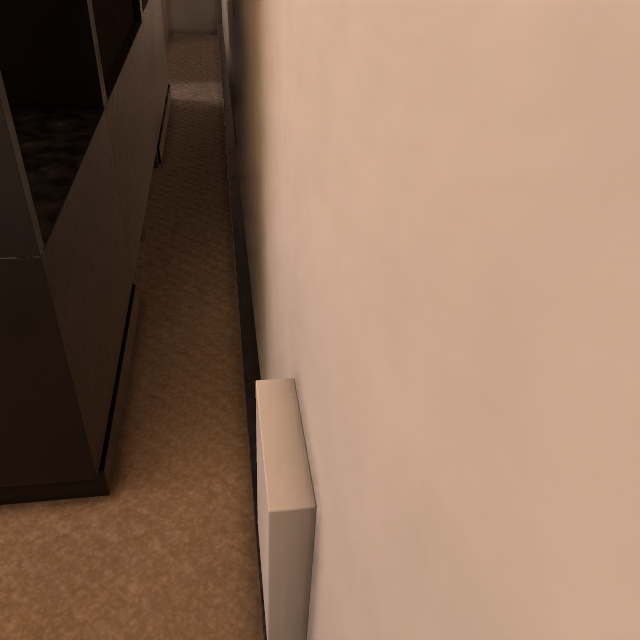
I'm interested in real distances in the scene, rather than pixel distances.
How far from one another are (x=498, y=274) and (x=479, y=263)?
0.013 metres

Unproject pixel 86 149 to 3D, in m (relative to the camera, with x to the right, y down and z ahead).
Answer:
(-0.494, -0.361, 1.275)

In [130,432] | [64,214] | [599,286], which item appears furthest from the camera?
[130,432]

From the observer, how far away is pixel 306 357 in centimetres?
58.0

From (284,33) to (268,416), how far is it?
0.404 metres

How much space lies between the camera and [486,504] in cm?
17.8

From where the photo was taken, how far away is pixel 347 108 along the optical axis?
343 mm

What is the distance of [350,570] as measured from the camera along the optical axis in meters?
0.403

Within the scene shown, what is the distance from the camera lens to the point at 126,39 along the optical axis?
2.109 m

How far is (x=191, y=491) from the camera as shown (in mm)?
1308

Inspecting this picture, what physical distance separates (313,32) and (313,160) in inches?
3.63

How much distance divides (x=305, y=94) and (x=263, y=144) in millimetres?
524

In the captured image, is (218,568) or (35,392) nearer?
(35,392)

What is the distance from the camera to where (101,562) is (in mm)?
1164

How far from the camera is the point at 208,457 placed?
1386 millimetres

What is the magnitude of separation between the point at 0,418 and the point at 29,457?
11.1 centimetres

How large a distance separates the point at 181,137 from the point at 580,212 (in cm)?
314.6

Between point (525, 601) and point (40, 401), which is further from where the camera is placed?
point (40, 401)

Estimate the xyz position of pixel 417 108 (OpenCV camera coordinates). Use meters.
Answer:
(0.036, -0.078, 0.223)

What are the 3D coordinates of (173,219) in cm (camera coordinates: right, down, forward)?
(-56.5, -38.8, 232.4)

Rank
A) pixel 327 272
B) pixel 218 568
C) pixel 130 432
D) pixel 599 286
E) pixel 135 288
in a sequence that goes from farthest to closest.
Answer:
pixel 135 288 > pixel 130 432 > pixel 218 568 > pixel 327 272 > pixel 599 286

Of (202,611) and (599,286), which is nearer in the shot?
(599,286)

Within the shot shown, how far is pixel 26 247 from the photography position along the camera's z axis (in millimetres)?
904
